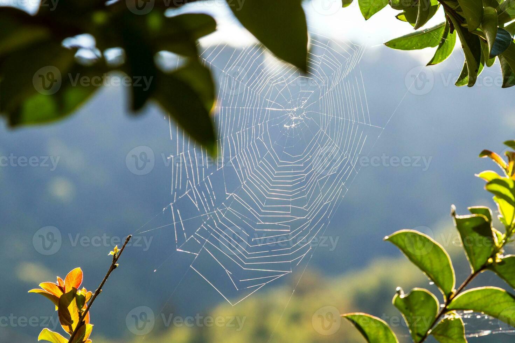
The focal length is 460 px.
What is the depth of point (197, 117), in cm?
14.0
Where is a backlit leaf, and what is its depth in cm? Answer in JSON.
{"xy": [426, 257], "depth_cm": 28.6}
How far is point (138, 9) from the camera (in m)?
0.143
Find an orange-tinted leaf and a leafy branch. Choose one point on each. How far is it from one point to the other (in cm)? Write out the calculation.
Orange-tinted leaf: pixel (68, 311), depth ≈ 29.8 cm
Leafy branch: pixel (74, 302), depth ≈ 30.5 cm
Gap in the image plane ≈ 0.4 cm
Depth gap = 30.5 − 29.8 = 0.7 cm
Straight-line distance = √(gap in the image plane² + depth gap²) = √(0.4² + 0.7²) = 0.8 cm
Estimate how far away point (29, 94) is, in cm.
14.3
